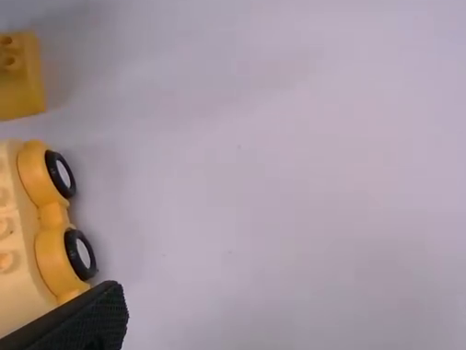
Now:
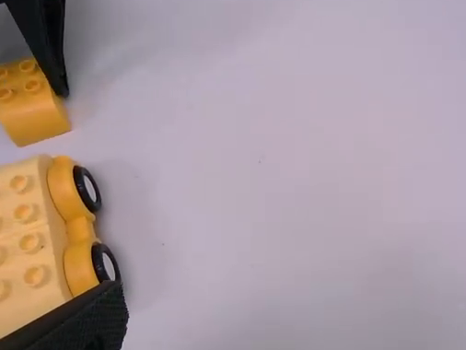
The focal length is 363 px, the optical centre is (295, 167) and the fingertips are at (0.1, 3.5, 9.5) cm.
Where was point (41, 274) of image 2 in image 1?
[11, 260]
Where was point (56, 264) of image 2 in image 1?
[26, 250]
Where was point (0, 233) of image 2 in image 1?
out of view
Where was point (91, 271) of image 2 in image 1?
[64, 257]
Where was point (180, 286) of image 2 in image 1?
[156, 272]
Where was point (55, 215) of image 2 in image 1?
[26, 201]
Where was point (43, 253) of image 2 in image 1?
[13, 238]
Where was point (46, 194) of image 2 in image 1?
[16, 179]
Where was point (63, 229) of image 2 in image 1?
[34, 215]
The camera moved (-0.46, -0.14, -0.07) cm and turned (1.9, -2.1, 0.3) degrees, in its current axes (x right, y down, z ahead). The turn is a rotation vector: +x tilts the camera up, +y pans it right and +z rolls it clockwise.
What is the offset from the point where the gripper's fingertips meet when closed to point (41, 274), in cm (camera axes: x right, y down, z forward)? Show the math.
Match in image 1: (11, 260)
Lens distortion: small
Corrected for the turn = (11, 260) rotated by (-1.9, 2.1, -0.3) degrees = (30, 272)
Disparity in x = 30 − 41 = -11 px
Pixels from centre = 30 − 295 = -265 px
Depth = (focal length × move right − pixels from centre × move ahead) / disparity = (363 × (-0.46) − (-265) × (-0.07)) / (-11) = (-166.98 − 18.55) / (-11) = -185.53 / (-11) = 16.9 cm
Right of the camera ≈ -12.0 cm
Down from the camera ≈ 5.1 cm
From the fingertips = (right, down, depth) − fingertips = (-12.0, 5.1, 16.9) − (0.1, 3.5, 9.5) = (-12.1, 1.6, 7.4) cm
Is that point where the fingertips would close? no
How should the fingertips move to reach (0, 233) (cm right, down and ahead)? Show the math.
Match in image 1: out of view, so can't triangulate
Depth by eye ≈ 16.8 cm
Right of the camera ≈ -13.9 cm
Down from the camera ≈ 3.1 cm
From the fingertips = (right, down, depth) − fingertips = (-13.9, 3.1, 16.8) − (0.1, 3.5, 9.5) = (-14.0, -0.4, 7.3) cm
Is that point where the fingertips would close? no
